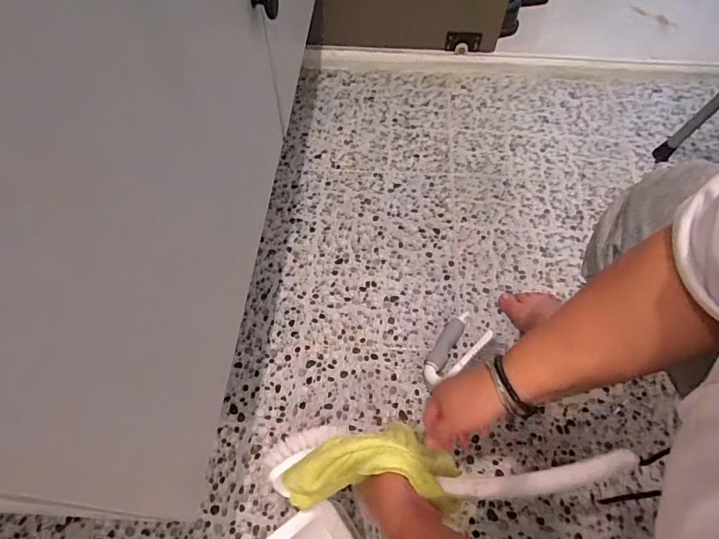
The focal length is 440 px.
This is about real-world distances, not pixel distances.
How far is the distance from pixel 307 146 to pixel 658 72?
85.0 centimetres

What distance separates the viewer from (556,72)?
1.054 meters

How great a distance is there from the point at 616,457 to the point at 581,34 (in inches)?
45.60

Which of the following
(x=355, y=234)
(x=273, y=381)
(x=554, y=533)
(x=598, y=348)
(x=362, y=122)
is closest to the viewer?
(x=598, y=348)

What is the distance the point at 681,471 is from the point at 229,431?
1.967 feet

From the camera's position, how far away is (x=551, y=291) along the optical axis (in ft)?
2.563

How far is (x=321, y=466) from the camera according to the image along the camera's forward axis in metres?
0.432

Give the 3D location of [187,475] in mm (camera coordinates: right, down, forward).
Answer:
(-247, 299, 627)

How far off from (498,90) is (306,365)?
779mm

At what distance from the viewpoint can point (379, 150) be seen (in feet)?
3.175

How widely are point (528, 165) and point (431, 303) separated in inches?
15.69

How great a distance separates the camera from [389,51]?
42.41 inches

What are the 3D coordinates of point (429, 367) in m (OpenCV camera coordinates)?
(0.112, 0.158, 0.690)

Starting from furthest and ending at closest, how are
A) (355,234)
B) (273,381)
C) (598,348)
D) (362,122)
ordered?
1. (362,122)
2. (355,234)
3. (273,381)
4. (598,348)

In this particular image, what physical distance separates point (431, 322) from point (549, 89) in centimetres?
67.2

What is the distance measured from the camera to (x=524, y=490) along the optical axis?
387 millimetres

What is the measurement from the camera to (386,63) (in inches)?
43.14

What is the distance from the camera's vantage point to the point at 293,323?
0.763 meters

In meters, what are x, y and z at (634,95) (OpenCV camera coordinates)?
(0.646, -0.405, 1.030)

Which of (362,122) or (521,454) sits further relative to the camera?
(362,122)

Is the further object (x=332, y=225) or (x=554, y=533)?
(x=332, y=225)

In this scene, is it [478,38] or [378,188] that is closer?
[378,188]

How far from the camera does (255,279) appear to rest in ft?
2.651
